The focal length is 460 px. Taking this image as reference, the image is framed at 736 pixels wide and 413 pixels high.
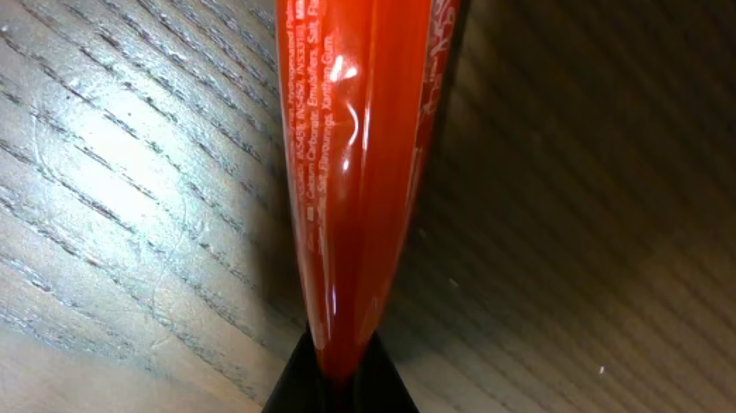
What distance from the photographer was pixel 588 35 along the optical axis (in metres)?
0.074

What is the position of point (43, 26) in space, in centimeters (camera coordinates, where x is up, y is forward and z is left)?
(2.7, 6.5, 4.9)

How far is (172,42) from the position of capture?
0.068 m

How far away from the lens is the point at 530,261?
9.1 centimetres

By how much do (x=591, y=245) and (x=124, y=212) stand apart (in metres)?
0.087

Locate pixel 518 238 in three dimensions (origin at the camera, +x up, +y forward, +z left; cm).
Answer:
(-0.6, 8.8, -2.8)

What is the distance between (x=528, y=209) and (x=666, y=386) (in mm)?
60

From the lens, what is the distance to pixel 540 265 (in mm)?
91

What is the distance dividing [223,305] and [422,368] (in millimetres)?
44

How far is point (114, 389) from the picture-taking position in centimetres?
9.5

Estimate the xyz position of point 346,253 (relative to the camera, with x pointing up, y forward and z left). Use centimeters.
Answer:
(-0.7, 6.6, 0.3)

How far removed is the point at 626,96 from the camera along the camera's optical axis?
0.079m

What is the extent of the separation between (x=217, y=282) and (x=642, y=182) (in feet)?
0.264

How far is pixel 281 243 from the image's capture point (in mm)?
84

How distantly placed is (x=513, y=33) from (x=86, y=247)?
0.083m

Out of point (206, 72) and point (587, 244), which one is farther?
point (587, 244)

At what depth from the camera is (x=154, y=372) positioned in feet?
0.308

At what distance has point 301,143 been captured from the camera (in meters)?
0.062

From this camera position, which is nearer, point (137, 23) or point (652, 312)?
point (137, 23)

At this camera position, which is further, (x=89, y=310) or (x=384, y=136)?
(x=89, y=310)
